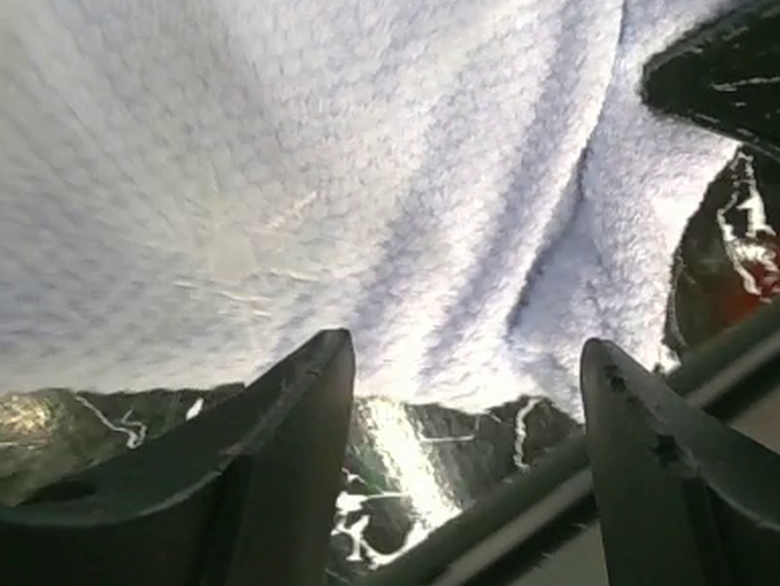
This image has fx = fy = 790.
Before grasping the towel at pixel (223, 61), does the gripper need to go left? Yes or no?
Yes
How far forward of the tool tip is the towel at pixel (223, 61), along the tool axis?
2 in
